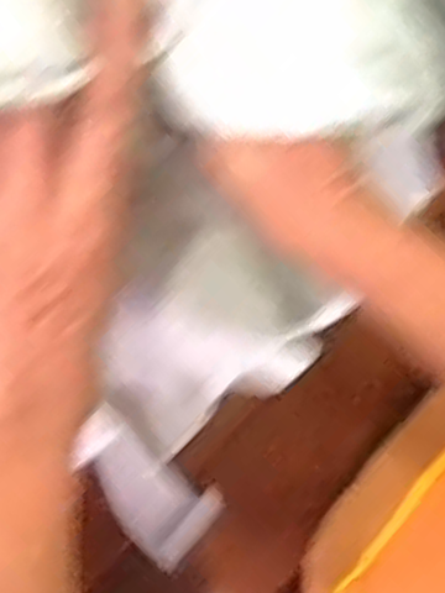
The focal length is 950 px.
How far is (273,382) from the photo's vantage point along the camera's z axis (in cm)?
49.2

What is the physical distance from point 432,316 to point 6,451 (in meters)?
0.159

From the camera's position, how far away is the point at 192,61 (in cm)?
39.8

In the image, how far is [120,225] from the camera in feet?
1.129

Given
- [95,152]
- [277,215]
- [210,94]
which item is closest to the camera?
[95,152]

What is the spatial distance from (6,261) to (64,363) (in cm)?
4.1

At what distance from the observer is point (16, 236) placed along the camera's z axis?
0.325m

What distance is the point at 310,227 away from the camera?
35.8 cm

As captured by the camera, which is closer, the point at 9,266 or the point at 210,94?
the point at 9,266

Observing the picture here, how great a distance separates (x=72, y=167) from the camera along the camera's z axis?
1.060ft

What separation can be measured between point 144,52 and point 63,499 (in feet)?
0.511

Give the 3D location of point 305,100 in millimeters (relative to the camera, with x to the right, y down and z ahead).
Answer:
(34, -80, 396)

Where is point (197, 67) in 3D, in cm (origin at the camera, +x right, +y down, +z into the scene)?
(-1.0, -9.4, 39.9)

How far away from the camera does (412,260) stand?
351 millimetres

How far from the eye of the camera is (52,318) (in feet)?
1.096

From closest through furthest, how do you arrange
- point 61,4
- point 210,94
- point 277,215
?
point 61,4 → point 277,215 → point 210,94

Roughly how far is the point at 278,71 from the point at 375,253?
0.303 ft

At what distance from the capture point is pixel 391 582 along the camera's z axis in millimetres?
998

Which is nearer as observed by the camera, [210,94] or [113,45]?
[113,45]

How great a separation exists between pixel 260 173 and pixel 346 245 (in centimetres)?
4.2

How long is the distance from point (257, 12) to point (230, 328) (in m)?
0.156

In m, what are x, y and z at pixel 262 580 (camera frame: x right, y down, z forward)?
(0.040, 0.281, 0.932)
